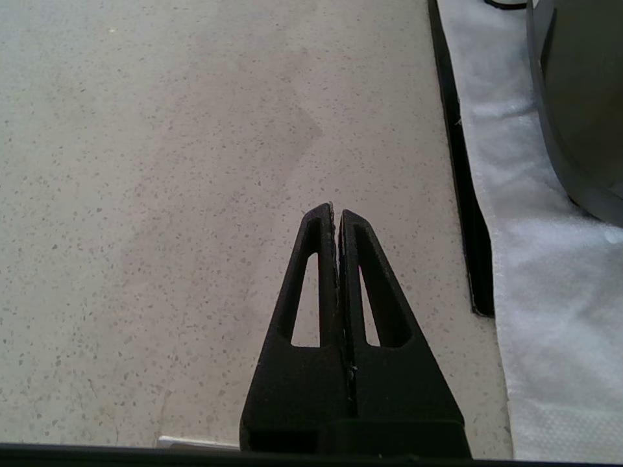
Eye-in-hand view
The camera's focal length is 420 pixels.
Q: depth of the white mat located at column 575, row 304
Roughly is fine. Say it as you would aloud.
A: Thirty-two centimetres
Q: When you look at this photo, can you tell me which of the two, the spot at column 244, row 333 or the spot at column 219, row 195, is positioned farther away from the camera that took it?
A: The spot at column 219, row 195
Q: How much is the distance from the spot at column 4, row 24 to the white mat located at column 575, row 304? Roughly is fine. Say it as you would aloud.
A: Sixty-five centimetres
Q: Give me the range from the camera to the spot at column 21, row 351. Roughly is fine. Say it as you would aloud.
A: Thirty centimetres
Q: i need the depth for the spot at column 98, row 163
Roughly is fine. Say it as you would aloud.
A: Thirty-eight centimetres
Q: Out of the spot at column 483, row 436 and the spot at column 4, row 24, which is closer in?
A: The spot at column 483, row 436
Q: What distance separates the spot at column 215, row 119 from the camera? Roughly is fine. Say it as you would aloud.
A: Forty-one centimetres
